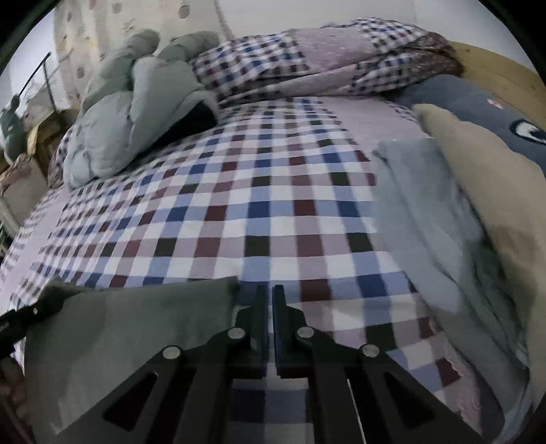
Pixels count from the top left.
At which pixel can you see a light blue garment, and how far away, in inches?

(427,212), 6.1 inches

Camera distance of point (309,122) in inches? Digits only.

14.8

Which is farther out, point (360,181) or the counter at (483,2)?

not found

